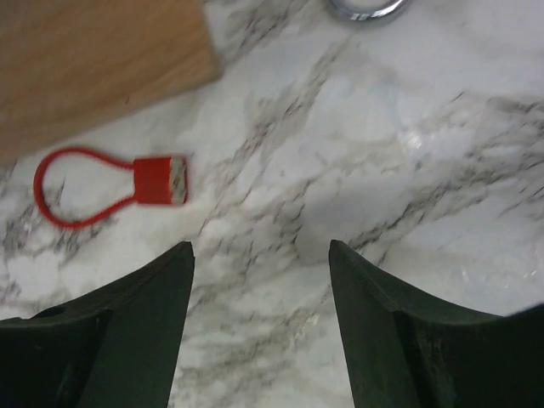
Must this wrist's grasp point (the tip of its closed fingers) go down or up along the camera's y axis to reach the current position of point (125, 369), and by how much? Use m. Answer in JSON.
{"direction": "down", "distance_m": 0.020}

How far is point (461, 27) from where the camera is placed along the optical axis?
0.181m

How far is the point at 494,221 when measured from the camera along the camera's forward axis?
185mm

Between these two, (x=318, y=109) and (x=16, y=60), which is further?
(x=16, y=60)

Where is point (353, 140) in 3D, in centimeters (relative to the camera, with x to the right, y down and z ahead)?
(4.8, -3.9, 20.2)

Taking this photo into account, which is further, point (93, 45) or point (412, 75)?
point (93, 45)

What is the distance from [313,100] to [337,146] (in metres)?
0.032

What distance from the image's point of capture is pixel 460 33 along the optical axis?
0.596 ft

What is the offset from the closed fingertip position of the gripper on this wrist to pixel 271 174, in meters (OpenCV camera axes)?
(0.004, -0.040, 0.068)

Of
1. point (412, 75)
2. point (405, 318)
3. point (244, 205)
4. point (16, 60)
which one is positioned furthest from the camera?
point (16, 60)

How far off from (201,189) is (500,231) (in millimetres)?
184

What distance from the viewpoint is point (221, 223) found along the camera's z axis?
23.0cm

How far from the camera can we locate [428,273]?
19.7cm

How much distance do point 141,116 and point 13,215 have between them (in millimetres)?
151

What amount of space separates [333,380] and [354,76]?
19.3cm

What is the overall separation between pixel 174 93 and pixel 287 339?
7.15 inches

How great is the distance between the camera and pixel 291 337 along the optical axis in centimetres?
22.3

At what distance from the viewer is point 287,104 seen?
0.210 m

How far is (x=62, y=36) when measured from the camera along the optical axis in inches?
9.25

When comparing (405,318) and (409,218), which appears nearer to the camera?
(405,318)

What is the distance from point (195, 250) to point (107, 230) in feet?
0.250

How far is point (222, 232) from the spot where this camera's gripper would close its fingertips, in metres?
0.086

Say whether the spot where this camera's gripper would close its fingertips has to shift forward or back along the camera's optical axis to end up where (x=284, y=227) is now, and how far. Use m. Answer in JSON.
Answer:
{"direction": "forward", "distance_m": 0.069}

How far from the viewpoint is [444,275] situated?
195 mm

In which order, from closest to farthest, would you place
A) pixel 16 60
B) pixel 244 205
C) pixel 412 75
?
pixel 412 75 → pixel 244 205 → pixel 16 60

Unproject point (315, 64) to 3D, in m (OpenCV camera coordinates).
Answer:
(0.025, -0.087, 0.203)

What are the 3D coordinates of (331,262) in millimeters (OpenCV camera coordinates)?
(25, 24, 145)
